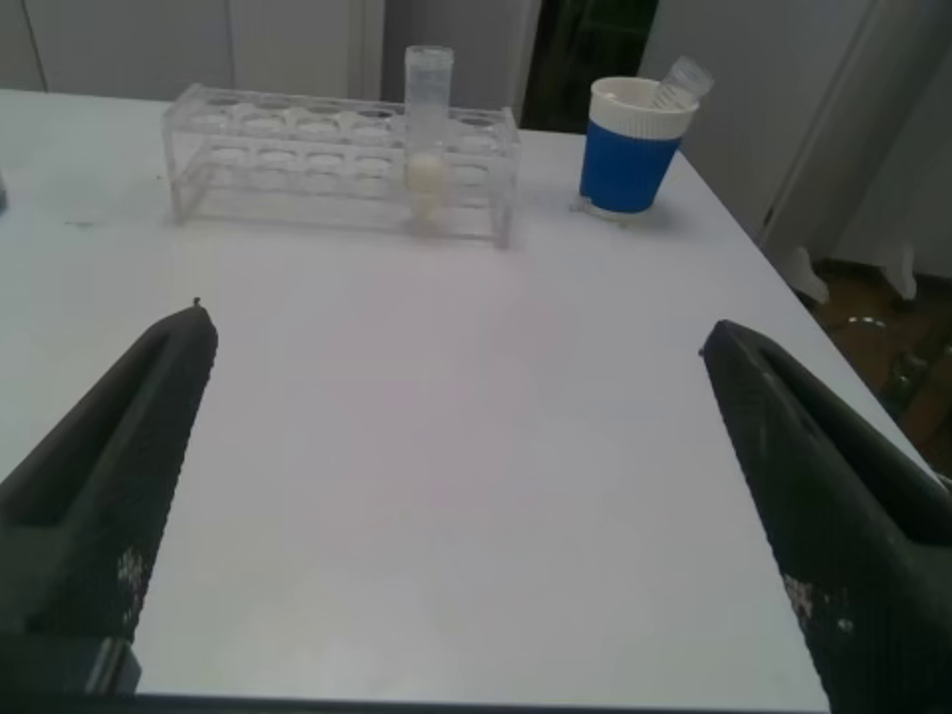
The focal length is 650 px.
Query: How long is the cup near [637, 129], measured along its longest visible side in cm?
Result: 10.1 centimeters
